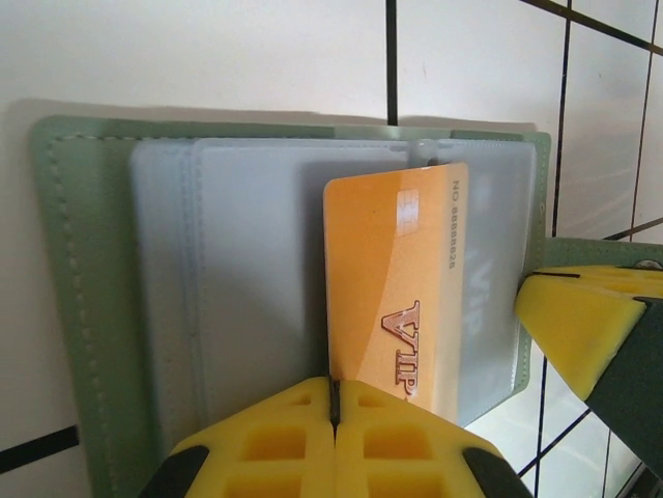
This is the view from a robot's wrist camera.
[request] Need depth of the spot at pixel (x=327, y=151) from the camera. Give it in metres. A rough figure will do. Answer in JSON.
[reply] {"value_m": 0.09}
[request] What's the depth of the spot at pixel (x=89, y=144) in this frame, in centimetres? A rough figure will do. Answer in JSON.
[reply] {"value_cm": 7}
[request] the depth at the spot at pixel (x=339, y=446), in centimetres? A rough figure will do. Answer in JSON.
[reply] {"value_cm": 6}
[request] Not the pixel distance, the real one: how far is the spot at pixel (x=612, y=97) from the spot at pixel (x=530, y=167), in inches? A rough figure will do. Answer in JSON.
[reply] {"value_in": 4}
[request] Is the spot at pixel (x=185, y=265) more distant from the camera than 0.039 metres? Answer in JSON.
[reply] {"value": true}
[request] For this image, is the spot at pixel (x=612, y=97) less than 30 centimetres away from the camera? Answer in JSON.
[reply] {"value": true}
